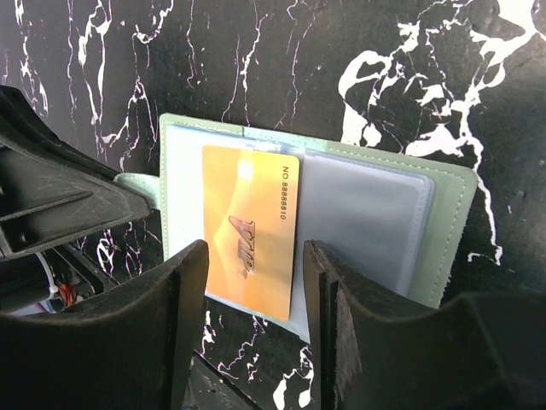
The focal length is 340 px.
[INFO] the gold-orange credit card near (252, 226) observed depth: 7 inches
[INFO] the surface at (23, 239) distance from the gold-orange credit card near (252, 226): 5 inches
[INFO] distance camera to the surface at (350, 119): 5 inches
[INFO] the surface at (216, 43) camera range: 7 inches
